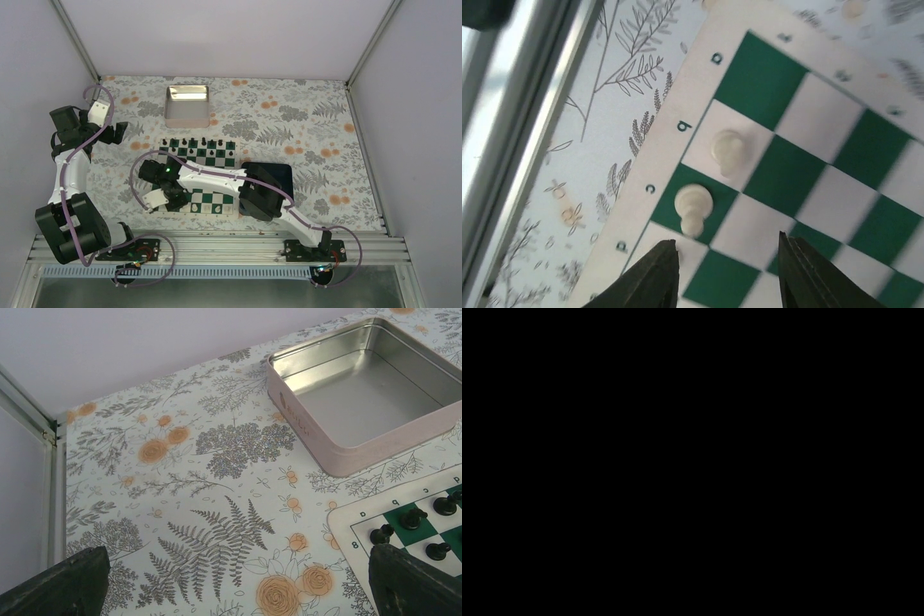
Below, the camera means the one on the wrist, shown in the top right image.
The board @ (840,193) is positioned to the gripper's right.
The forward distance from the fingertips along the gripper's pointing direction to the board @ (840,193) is 64 millimetres.
